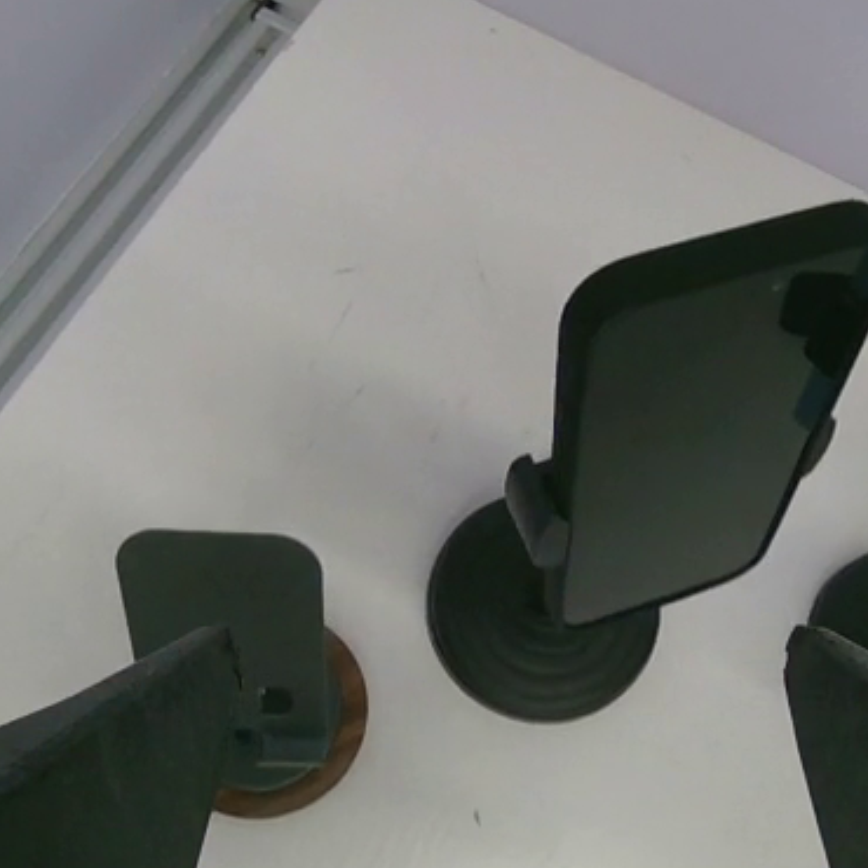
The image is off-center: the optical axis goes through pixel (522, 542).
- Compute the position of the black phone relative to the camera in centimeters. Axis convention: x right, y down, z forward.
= (3.9, -4.1, 19.5)
